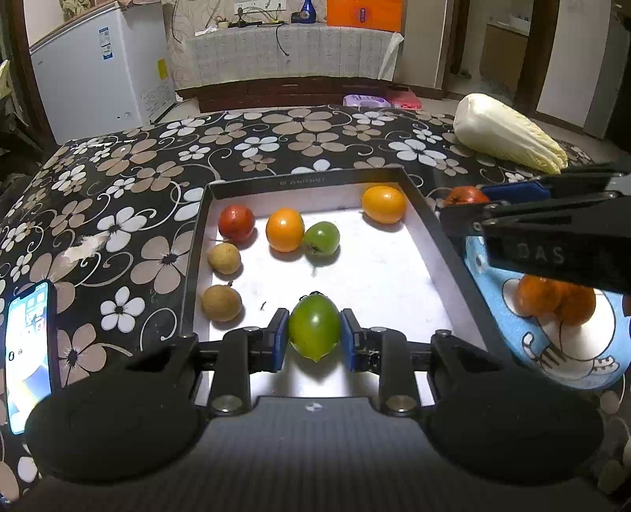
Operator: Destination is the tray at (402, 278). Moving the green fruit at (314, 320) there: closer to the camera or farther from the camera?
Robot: farther
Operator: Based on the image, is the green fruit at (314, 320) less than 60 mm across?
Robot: yes
